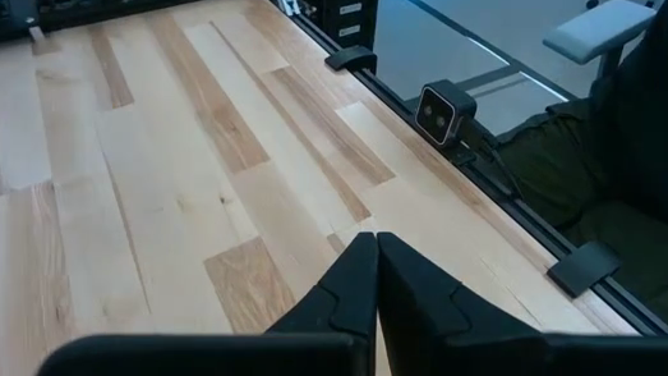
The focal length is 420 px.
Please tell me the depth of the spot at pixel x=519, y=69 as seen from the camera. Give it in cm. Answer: about 221.8 cm
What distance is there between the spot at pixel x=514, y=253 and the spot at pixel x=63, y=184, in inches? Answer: about 16.2 in
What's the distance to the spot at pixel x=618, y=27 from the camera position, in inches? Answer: about 22.5 in
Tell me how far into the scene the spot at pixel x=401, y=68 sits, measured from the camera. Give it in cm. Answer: about 223.4 cm
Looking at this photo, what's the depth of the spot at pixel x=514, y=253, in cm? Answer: about 33.8 cm
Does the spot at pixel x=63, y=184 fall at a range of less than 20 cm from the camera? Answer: no
